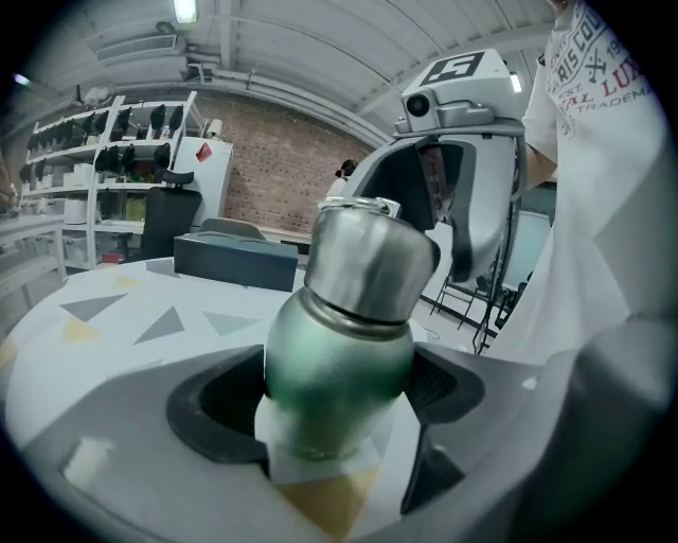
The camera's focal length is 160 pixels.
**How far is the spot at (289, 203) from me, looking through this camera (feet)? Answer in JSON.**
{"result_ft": 7.3}

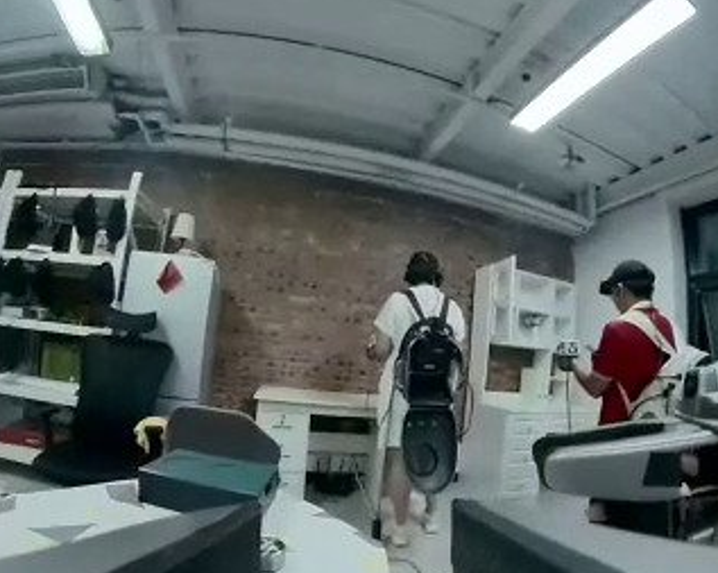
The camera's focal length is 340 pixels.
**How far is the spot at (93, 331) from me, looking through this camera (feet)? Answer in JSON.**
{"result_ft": 5.5}

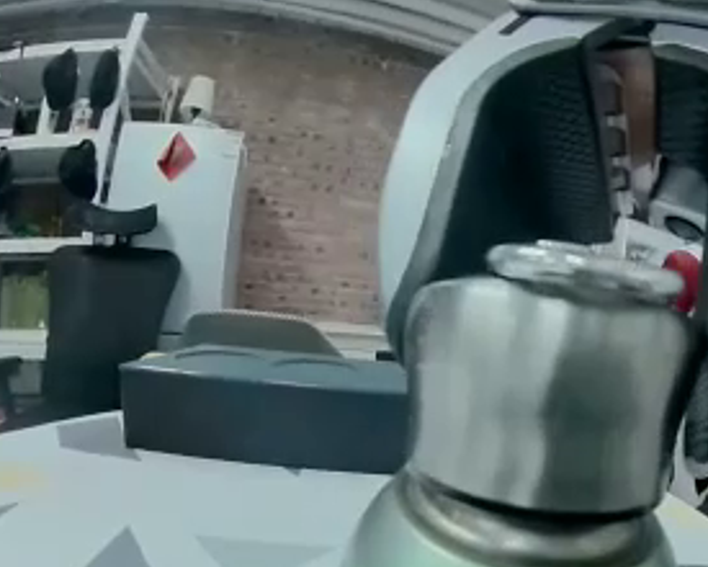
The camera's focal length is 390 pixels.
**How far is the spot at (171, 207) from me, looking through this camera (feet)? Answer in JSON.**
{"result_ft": 5.5}

